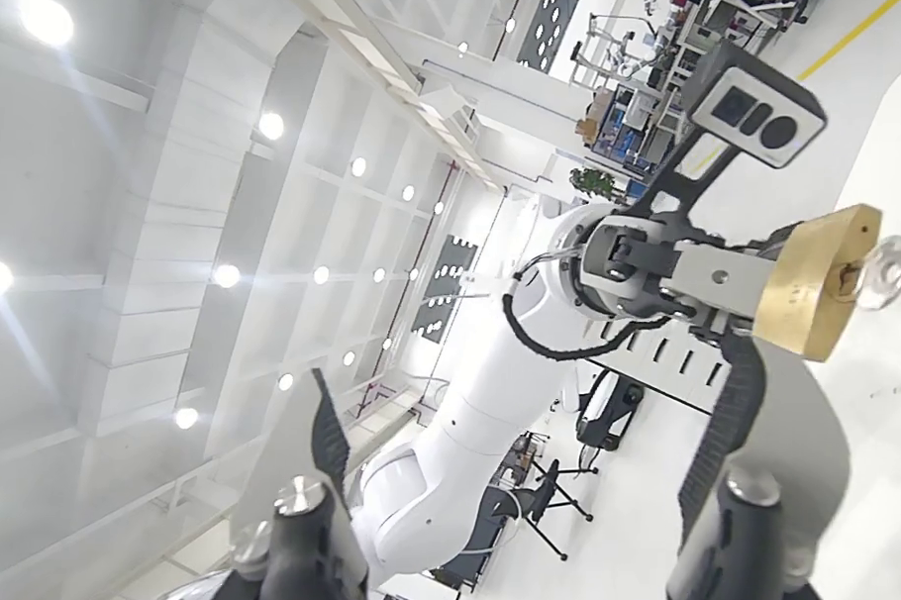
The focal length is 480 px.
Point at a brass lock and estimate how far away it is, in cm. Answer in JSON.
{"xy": [815, 281], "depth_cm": 14.1}
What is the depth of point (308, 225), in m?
4.527
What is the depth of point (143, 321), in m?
3.330
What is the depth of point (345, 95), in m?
4.237
